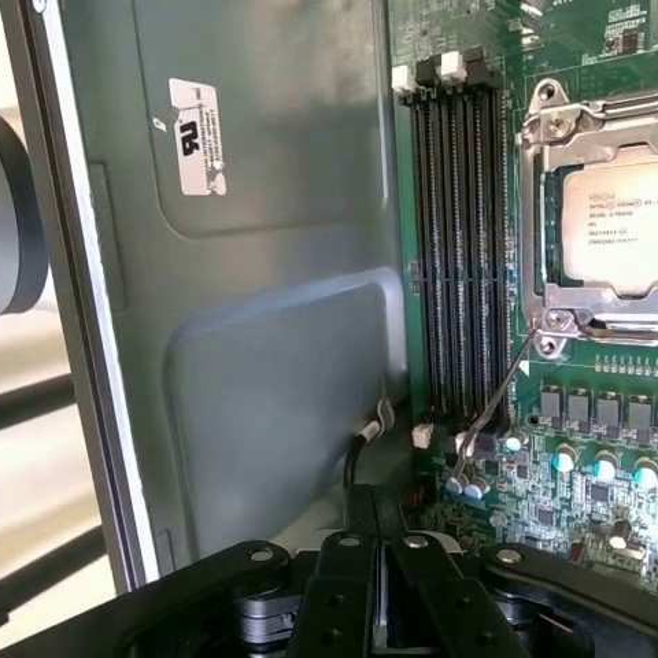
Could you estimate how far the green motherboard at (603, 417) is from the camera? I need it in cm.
I'd say 20.3 cm.
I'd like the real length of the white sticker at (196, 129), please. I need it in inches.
I'd say 1.2 in.
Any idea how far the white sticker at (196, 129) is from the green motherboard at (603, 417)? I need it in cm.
Straight line: 17.5 cm.
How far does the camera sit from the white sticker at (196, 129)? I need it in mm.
About 151 mm.
